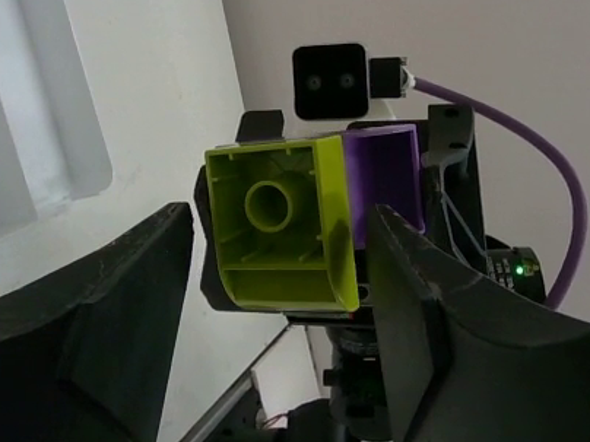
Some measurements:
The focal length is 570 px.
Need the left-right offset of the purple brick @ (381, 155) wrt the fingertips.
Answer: 2.8 cm to the right
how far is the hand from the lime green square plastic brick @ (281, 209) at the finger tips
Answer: 0.5 cm
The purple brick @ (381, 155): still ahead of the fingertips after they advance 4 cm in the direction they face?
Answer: no
